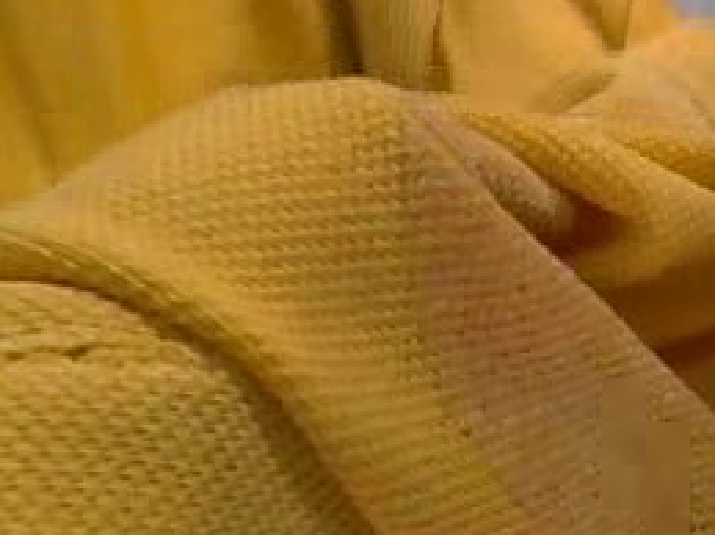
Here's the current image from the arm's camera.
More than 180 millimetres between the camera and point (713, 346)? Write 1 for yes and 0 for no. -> 0
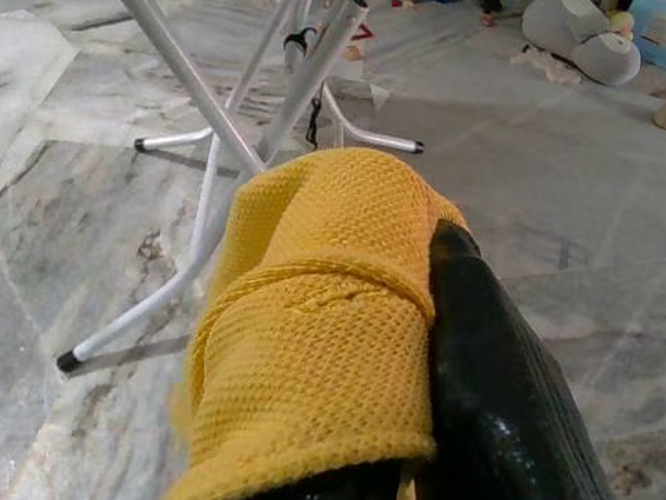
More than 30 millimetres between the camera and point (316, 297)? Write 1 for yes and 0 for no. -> 1
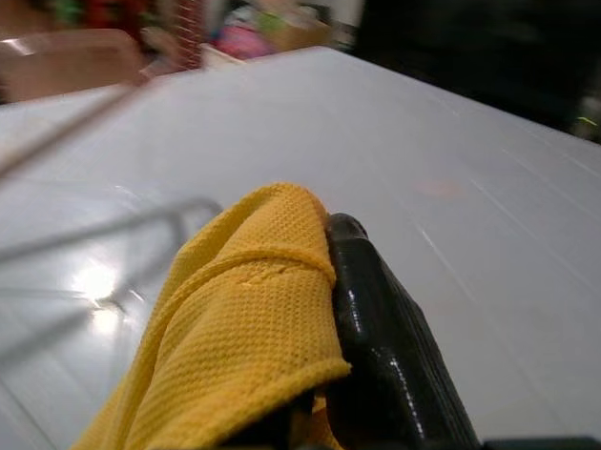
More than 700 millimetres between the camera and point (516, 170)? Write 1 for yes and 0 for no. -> 0
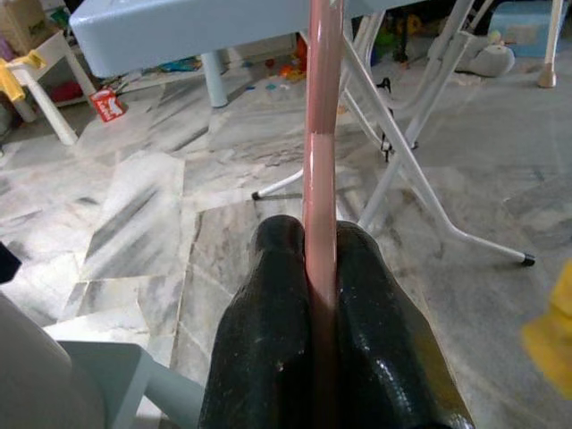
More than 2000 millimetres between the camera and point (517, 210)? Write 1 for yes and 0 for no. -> 0
